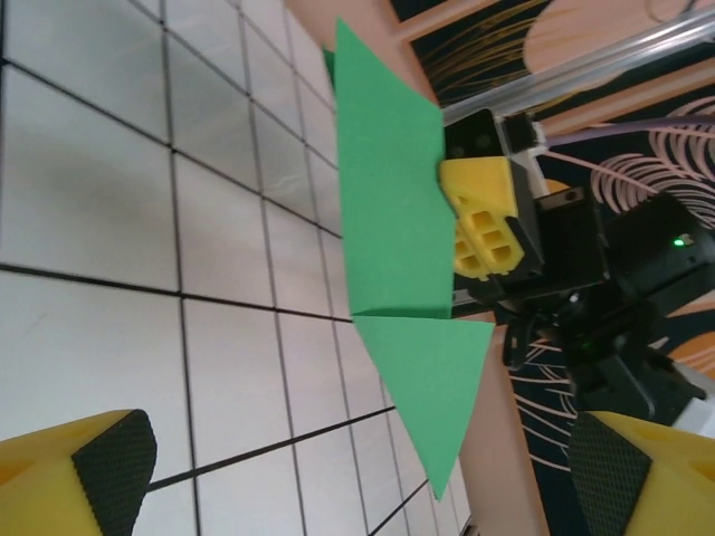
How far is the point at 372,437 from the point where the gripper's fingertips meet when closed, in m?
0.388

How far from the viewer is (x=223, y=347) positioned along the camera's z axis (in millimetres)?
287

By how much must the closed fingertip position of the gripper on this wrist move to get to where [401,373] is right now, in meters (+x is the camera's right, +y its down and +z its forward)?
(0.016, 0.004, 0.069)

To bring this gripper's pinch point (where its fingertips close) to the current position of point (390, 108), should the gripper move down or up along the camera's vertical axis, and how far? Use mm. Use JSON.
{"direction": "up", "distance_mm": 97}

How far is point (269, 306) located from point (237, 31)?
0.876 feet

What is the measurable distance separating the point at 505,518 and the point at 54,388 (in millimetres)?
745

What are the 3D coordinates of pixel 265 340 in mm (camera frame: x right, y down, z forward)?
(-67, 52, 330)

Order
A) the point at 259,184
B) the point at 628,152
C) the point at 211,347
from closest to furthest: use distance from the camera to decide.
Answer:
the point at 211,347, the point at 259,184, the point at 628,152

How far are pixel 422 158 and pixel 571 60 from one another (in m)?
0.755

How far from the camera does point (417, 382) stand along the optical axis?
0.558 feet

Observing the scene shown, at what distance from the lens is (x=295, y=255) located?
1.331 feet

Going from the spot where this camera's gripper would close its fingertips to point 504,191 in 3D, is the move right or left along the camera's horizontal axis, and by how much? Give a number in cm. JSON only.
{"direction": "right", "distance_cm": 6.8}

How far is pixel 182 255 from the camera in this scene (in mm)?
274

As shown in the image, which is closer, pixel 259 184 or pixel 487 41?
pixel 259 184

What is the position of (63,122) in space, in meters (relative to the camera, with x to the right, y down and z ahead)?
(-0.148, -0.075, 0.221)

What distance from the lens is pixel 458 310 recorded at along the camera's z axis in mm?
276

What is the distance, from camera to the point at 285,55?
50.7cm

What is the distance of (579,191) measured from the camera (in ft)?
0.820

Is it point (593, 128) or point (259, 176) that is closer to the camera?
point (259, 176)

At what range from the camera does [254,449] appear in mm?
287

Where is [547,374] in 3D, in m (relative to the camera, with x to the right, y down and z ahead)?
(0.323, 0.174, 0.737)

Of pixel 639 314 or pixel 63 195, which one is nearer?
pixel 63 195

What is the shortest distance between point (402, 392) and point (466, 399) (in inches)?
1.77

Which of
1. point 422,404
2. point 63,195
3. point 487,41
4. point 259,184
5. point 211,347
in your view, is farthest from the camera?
point 487,41

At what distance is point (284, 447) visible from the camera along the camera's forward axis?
31.6 centimetres

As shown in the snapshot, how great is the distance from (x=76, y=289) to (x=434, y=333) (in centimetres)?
16.4

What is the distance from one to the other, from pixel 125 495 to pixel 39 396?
0.415 feet
